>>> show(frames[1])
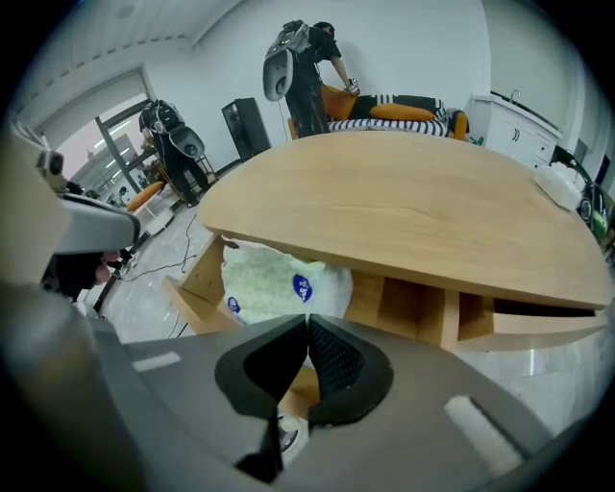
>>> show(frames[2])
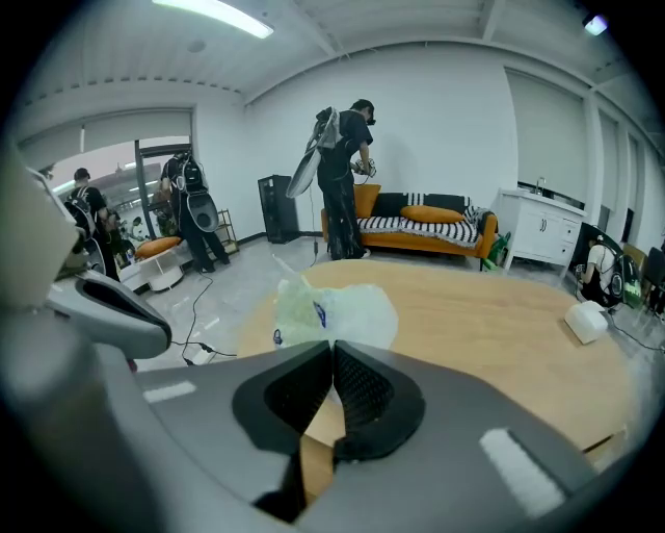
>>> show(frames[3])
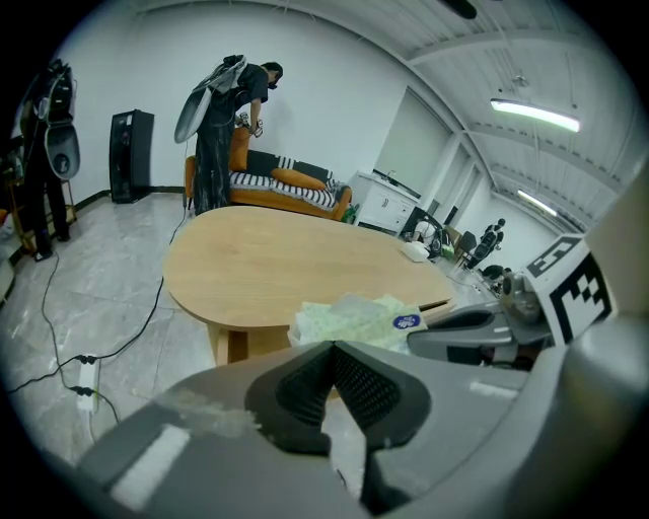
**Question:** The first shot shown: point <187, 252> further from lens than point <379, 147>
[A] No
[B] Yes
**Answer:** [B]

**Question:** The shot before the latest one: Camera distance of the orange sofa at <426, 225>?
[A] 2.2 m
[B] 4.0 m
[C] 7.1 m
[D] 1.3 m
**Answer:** [D]

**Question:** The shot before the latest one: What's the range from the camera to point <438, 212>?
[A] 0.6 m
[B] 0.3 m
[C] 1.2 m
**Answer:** [C]

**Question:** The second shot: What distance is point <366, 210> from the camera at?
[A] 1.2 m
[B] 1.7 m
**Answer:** [B]

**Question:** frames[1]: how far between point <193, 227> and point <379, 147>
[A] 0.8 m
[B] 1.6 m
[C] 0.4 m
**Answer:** [B]

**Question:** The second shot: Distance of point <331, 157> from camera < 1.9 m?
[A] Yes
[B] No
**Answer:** [A]

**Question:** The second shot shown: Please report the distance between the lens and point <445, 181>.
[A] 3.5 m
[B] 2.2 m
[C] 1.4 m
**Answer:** [C]

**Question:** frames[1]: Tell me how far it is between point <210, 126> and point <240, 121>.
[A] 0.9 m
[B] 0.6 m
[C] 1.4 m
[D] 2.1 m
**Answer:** [A]

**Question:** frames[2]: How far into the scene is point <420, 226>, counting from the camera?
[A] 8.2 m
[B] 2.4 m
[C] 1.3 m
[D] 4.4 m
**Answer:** [C]

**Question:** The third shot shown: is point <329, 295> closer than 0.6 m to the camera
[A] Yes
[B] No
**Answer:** [A]

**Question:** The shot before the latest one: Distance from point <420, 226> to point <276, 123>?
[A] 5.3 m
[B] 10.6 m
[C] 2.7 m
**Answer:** [C]

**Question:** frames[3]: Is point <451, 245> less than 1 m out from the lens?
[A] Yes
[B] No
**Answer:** [B]

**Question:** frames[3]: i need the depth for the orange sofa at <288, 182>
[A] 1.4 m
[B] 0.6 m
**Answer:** [A]

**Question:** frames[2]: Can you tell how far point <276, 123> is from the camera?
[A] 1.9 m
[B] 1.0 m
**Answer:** [A]

